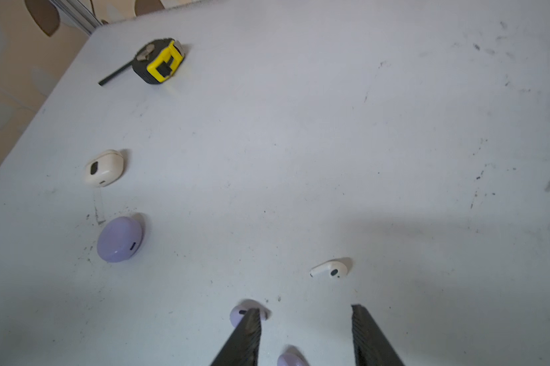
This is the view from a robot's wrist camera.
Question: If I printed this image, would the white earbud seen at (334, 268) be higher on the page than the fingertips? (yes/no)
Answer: Yes.

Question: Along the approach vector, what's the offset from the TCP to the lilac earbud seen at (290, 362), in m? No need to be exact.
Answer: 0.04 meters or so.

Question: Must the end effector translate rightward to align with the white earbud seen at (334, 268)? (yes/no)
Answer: yes

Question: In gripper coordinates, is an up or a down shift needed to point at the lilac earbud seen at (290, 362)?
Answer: It's down in the gripper's frame.

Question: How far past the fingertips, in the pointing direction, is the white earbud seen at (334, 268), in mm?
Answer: Estimated 78 millimeters.

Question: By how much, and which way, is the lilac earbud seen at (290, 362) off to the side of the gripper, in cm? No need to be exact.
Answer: Should be 1 centimeter left.

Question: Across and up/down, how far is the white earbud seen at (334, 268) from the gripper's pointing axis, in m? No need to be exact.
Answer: Go 0.03 meters to the right and 0.05 meters down.

